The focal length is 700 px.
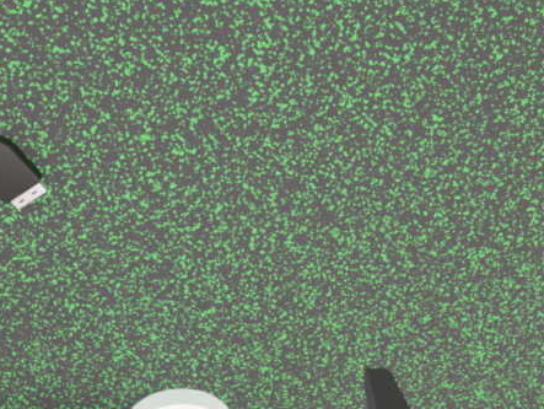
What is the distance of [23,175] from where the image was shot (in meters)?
0.42

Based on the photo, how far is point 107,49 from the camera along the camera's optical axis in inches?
15.81

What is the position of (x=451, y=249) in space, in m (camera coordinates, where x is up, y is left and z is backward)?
(-0.033, -0.129, -0.509)

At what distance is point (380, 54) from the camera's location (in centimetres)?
42.9

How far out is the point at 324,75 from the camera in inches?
16.92

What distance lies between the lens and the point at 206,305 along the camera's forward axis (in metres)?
0.50

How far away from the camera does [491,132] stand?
0.47 m

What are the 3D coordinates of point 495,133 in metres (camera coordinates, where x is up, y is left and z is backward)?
(0.046, -0.146, -0.467)

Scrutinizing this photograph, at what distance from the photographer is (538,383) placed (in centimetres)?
59.2

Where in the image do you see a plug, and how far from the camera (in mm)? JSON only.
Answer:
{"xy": [7, 172], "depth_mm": 417}

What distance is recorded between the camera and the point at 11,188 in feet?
1.39
